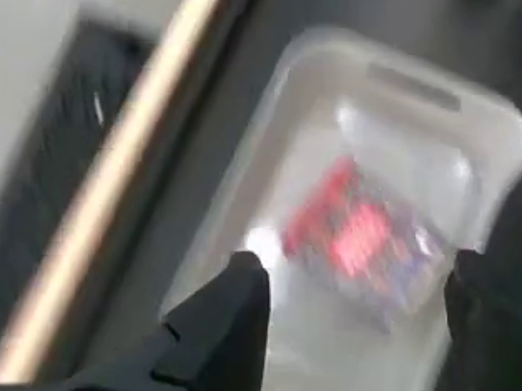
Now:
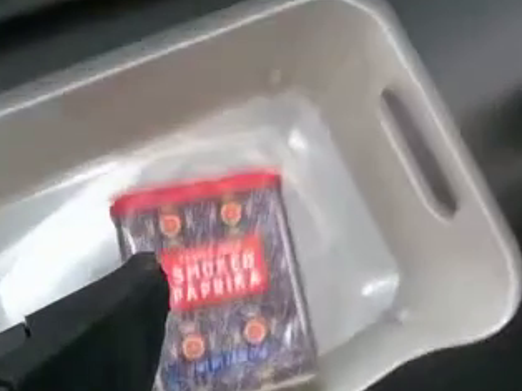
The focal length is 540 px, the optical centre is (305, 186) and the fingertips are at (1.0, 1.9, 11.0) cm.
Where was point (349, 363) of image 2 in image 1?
[467, 231]
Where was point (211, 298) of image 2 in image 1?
[369, 257]
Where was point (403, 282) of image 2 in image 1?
[467, 155]
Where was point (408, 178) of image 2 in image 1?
[421, 102]
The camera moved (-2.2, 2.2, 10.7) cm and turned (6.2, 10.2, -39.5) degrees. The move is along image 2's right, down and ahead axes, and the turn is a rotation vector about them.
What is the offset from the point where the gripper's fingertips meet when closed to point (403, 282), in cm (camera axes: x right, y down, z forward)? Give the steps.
Same point in image 1: (467, 155)
Lens distortion: small
Without the rotation = (467, 155) rotated by (-6.2, -10.2, 39.5) degrees = (339, 285)
Parallax in x = 339 - 403 = -64 px
Pixels from centre = 339 - 305 = 34 px
Depth = (focal length · move right - pixels from centre · move ahead) / parallax = (540 · (-2.2) - 34 · 10.7) / (-64) = (-1188 - 363.8) / (-64) = -1551.8 / (-64) = 24.2 cm
Right of the camera = (x - centre x) · depth / focal length = (403 - 305) · 24.2 / 540 = 4.4 cm
Down from the camera = (y - centre y) · depth / focal length = (282 - 186) · 24.2 / 540 = 4.3 cm
From the fingertips = (right, down, depth) - fingertips = (4.4, 4.3, 24.2) - (1.0, 1.9, 11.0) = (3.4, 2.4, 13.2) cm
Between the fingers? no
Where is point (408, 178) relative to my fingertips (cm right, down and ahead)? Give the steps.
Same point in image 1: (421, 102)
Lens distortion: small
Without the rotation = (421, 102) rotated by (-6.2, -10.2, 39.5) degrees = (337, 217)
Parallax in x = 337 - 408 = -71 px
Pixels from centre = 337 - 305 = 32 px
Depth = (focal length · move right - pixels from centre · move ahead) / parallax = (540 · (-2.2) - 32 · 10.7) / (-71) = (-1188 - 342.4) / (-71) = -1530.4 / (-71) = 21.6 cm
Right of the camera = (x - centre x) · depth / focal length = (408 - 305) · 21.6 / 540 = 4.1 cm
Down from the camera = (y - centre y) · depth / focal length = (178 - 186) · 21.6 / 540 = -0.3 cm
From the fingertips = (right, down, depth) - fingertips = (4.1, -0.3, 21.6) - (1.0, 1.9, 11.0) = (3.1, -2.2, 10.6) cm
Between the fingers? no
